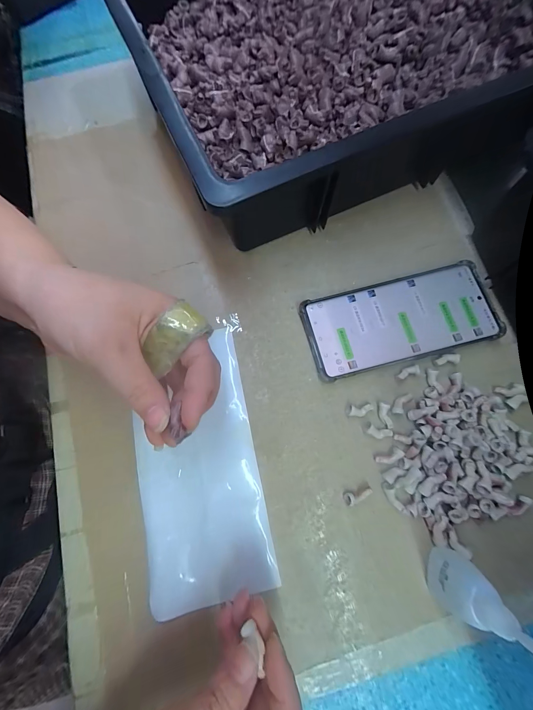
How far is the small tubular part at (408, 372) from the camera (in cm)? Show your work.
Edge pixels: (396, 376), (420, 368)
Physical span ≈ 2.2 cm
Span in the image = √((420 − 396)² + (376 − 368)²) = 25 px
Focal length ≈ 280 px
Distance from the camera = focal length × physical span / span in the image = 280 × 2.2 / 25 = 24.6 cm
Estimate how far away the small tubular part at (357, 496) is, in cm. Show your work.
Edge pixels: (343, 499), (372, 491)
Physical span ≈ 2.4 cm
Span in the image = √((372 − 343)² + (499 − 491)²) = 30 px
Distance from the camera = focal length × physical span / span in the image = 280 × 2.4 / 30 = 22.4 cm
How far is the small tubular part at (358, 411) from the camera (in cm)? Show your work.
Edge pixels: (346, 412), (374, 409)
Physical span ≈ 2.3 cm
Span in the image = √((374 − 346)² + (412 − 409)²) = 28 px
Distance from the camera = focal length × physical span / span in the image = 280 × 2.3 / 28 = 23.0 cm
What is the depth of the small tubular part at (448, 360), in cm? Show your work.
Edge pixels: (433, 361), (460, 359)
Physical span ≈ 2.4 cm
Span in the image = √((460 − 433)² + (361 − 359)²) = 27 px
Distance from the camera = focal length × physical span / span in the image = 280 × 2.4 / 27 = 24.9 cm
